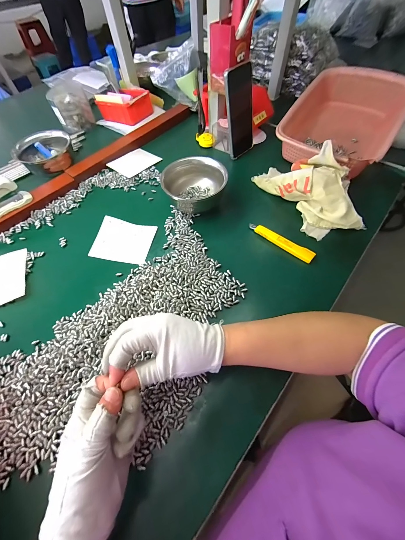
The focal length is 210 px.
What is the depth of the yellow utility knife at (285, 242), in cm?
38.9
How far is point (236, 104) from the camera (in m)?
0.473
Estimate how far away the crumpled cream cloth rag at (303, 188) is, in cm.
41.1
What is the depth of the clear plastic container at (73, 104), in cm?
60.8
